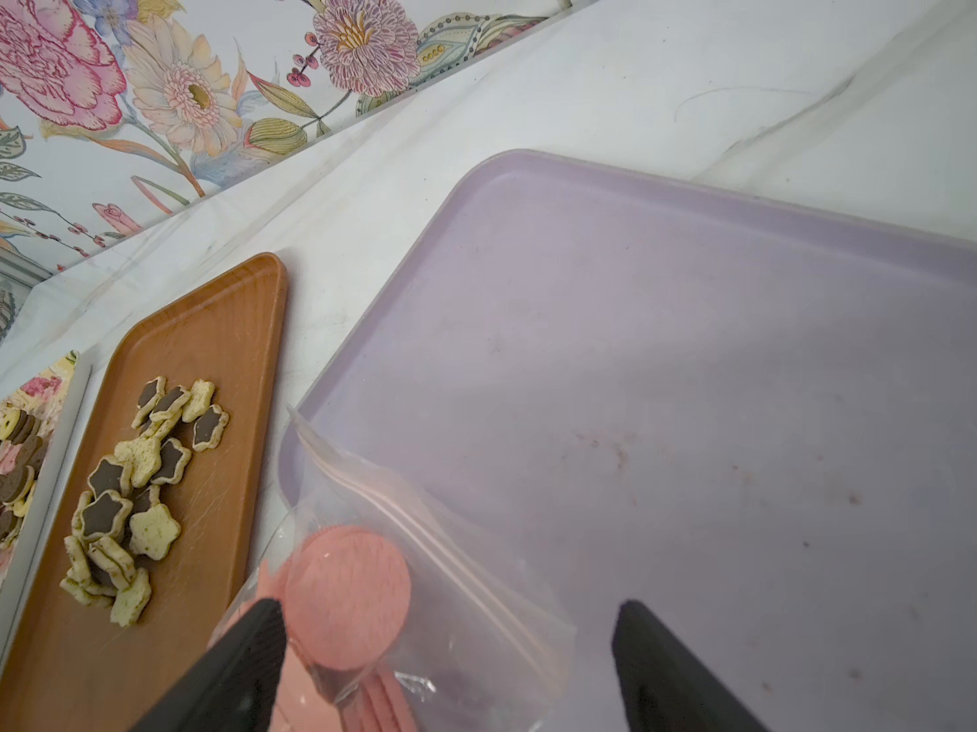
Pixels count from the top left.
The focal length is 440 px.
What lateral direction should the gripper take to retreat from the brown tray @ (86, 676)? Right.
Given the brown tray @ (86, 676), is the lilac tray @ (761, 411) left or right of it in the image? Right.
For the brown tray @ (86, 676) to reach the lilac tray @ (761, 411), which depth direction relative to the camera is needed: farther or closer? Closer.
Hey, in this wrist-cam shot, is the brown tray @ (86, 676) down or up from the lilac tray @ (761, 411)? Down.
